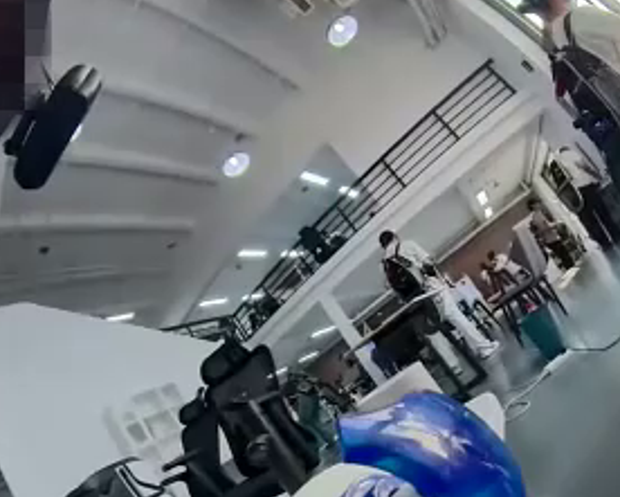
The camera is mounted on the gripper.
(1) Camera-to-pixel (418, 165) range?
A. 21.3 ft
B. 40.9 ft
Solution: A
(2) which of pixel (41, 255) and pixel (176, 345) does the camera see from farther away
A. pixel (41, 255)
B. pixel (176, 345)
Solution: A
(3) Pixel (108, 266) is how far from the camera?
A. 25.0 ft
B. 48.0 ft
C. 6.8 ft
D. 13.0 ft
Solution: A
(4) depth check: pixel (549, 104) beyond pixel (281, 93)?
A. No
B. Yes
Solution: A
(5) how far away is pixel (176, 345) from pixel (281, 93)
A. 36.4 ft
B. 70.1 ft
C. 18.9 ft
D. 9.8 ft
Solution: C
